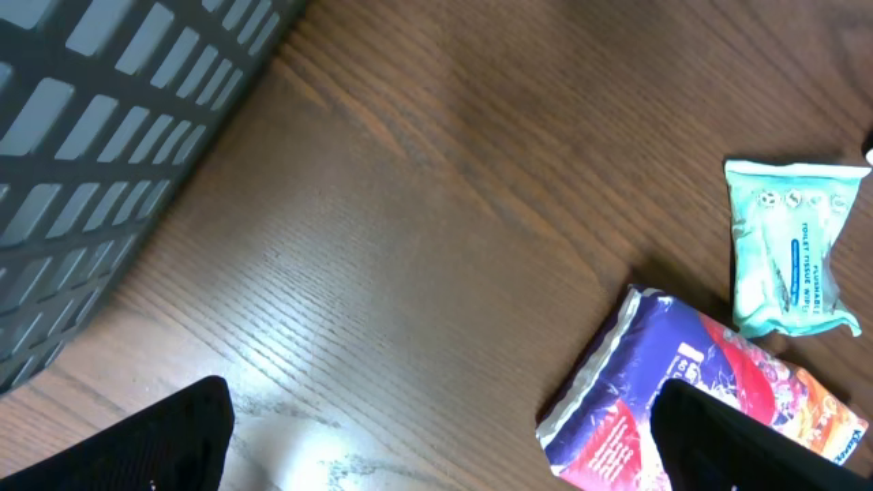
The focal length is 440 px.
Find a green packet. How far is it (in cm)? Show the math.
Location: (793, 199)
Endpoints: (789, 334), (798, 164)
Size in the image = sqrt((798 - 789)**2 + (334 - 164)**2) = 170 px
Actual size ~ 11.6 cm
Depth = focal length * actual size / size in the image = 440 * 11.6 / 170 = 30.0 cm
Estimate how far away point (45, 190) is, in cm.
16.3
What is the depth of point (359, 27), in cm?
28.9
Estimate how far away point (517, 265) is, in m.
0.311
